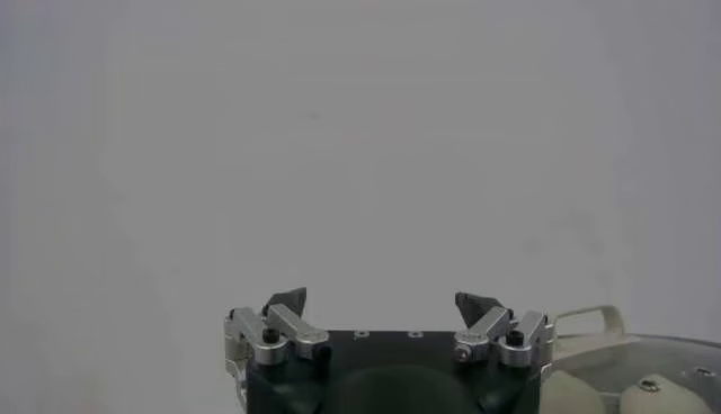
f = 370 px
The distance from the camera to the spot at 506,78 is 659 mm.
Seen from the camera, the spot at 425,153 lies at a depth of 644 mm.
The 3D distance between the spot at 32,223 and the spot at 442,271 comes to 657 mm.
The distance between the lens and the spot at 661,79 is 674 mm.
From the spot at 425,153 to the spot at 506,78 it is 202 mm.
The camera sees the spot at 599,205 at a depth of 675 mm.
In camera coordinates, the spot at 32,223 has a depth of 577 mm.
The vector from the spot at 599,205 to the spot at 661,79 has a length of 257 mm.
